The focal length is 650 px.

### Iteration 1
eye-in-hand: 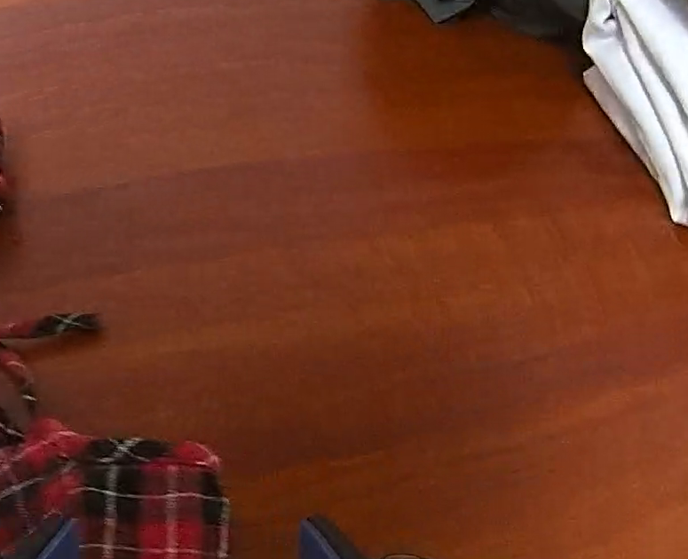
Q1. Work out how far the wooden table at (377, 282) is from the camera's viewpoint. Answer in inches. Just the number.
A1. 11.3


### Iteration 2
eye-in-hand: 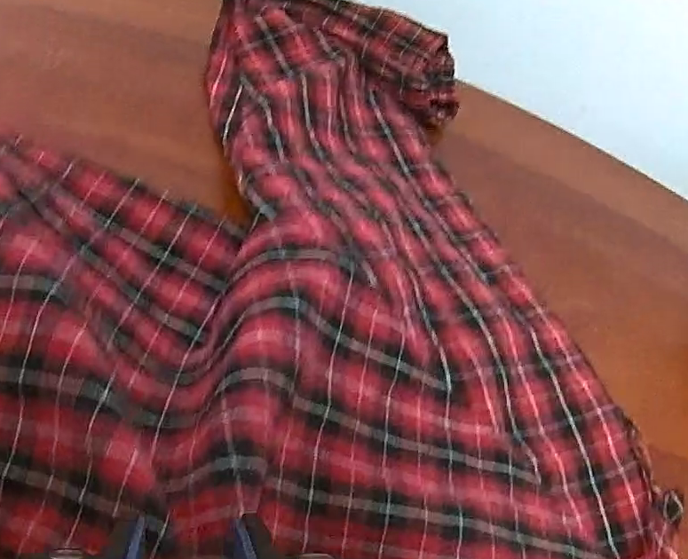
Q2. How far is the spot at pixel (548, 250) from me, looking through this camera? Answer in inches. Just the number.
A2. 19.6

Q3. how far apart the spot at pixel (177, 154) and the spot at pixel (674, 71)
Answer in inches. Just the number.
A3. 17.8

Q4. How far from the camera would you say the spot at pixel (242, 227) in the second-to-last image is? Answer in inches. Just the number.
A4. 11.8

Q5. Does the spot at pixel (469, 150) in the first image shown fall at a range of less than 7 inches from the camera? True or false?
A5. False

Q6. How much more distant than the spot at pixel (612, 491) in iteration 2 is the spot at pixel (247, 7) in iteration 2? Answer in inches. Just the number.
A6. 6.0

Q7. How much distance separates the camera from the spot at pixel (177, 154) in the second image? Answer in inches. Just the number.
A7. 16.0

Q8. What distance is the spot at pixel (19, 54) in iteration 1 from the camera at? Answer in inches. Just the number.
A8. 15.1

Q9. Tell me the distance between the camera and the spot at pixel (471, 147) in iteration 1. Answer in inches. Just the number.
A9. 14.3

